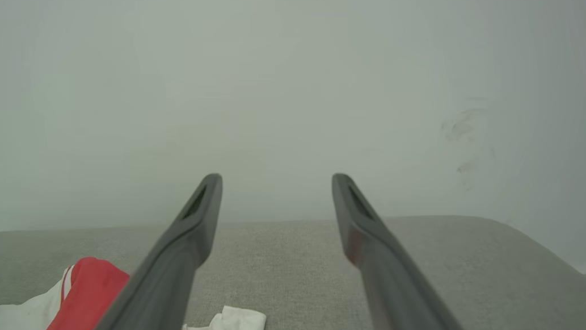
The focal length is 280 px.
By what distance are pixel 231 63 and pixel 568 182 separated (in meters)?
0.77

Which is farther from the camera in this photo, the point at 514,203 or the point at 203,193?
the point at 514,203

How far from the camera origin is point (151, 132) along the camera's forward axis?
0.59 meters

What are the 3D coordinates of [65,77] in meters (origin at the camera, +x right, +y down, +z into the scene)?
(-0.496, -0.191, 0.561)

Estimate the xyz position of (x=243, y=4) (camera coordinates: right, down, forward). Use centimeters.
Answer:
(-9.4, -30.5, 52.1)

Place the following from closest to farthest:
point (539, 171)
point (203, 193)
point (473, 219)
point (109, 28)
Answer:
point (203, 193)
point (473, 219)
point (109, 28)
point (539, 171)

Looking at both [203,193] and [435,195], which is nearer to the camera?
[203,193]

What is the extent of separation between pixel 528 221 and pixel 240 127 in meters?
0.69

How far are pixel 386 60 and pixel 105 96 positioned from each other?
0.59 m

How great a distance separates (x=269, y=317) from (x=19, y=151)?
0.75 metres

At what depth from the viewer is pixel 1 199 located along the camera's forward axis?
2.139ft

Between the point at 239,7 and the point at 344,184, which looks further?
the point at 239,7

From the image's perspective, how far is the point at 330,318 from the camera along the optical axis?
274mm

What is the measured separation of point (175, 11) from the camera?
524 millimetres

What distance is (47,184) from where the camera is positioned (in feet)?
2.09

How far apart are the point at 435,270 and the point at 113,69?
2.224 ft

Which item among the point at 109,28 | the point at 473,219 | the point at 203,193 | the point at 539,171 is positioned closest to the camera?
the point at 203,193

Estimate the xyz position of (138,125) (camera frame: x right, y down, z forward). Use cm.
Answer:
(-34.2, -8.8, 59.1)

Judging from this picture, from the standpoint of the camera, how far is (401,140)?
23.57 inches

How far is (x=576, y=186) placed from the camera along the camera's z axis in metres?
0.63

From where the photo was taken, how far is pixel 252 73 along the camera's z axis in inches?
21.97

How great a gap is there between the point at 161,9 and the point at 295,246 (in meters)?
0.51

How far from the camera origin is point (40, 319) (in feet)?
0.89
